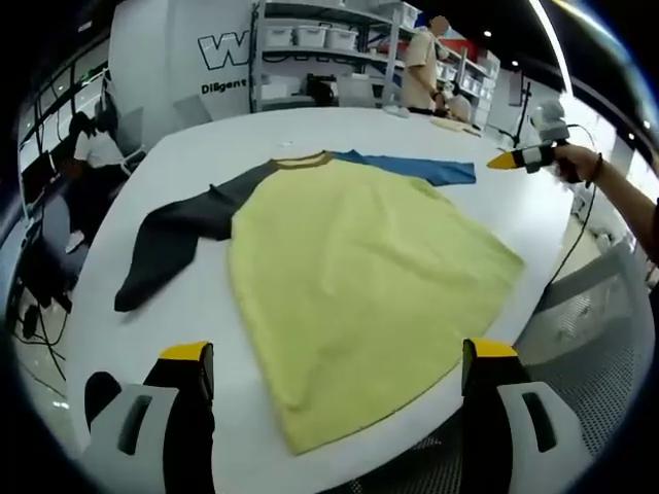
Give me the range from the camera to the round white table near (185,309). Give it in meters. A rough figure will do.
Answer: Approximately 0.18 meters.
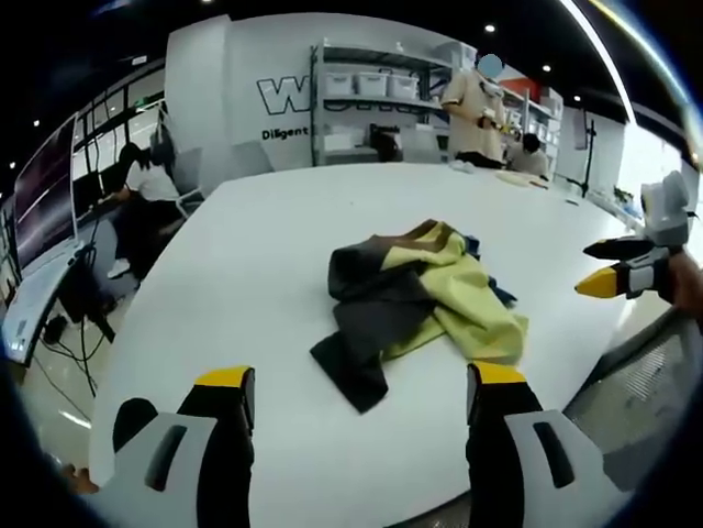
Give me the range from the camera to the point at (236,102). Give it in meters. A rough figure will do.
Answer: Approximately 1.82 meters.
